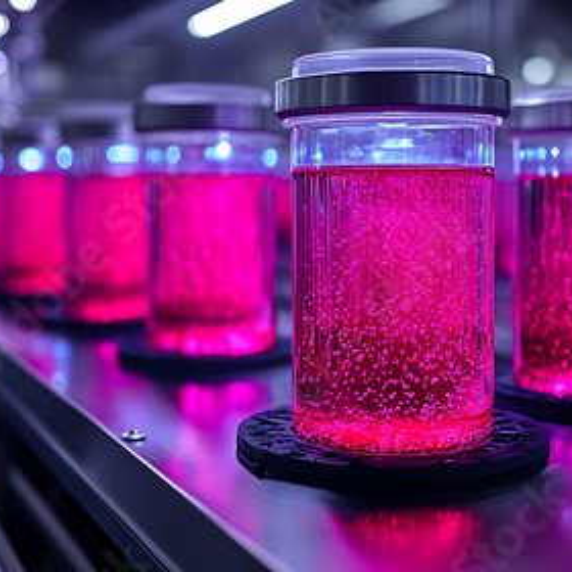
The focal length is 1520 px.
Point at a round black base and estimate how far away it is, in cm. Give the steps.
Location: (401, 468)
Edge pixels: (237, 456), (548, 460)
Size in pixels = sqrt((548 - 237)^2 + (460 - 456)^2) = 311 px
Actual size ≈ 12.4 cm
Depth = focal length * actual size / size in pixels = 1520 * 12.4 / 311 = 60.6 cm
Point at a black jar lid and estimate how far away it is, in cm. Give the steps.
Location: (393, 82)
Edge pixels: (276, 84), (507, 82)
Size in pixels = sqrt((507 - 276)^2 + (84 - 82)^2) = 231 px
Actual size ≈ 9.2 cm
Depth = focal length * actual size / size in pixels = 1520 * 9.2 / 231 = 60.5 cm
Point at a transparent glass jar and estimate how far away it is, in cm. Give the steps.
Location: (391, 246)
Edge pixels: (391, 50), (395, 450)
Size in pixels = sqrt((395 - 391)^2 + (450 - 50)^2) = 400 px
Actual size ≈ 16.6 cm
Depth = focal length * actual size / size in pixels = 1520 * 16.6 / 400 = 63.1 cm
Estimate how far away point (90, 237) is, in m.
1.064
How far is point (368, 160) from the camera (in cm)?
63.9
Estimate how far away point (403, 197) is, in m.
0.622
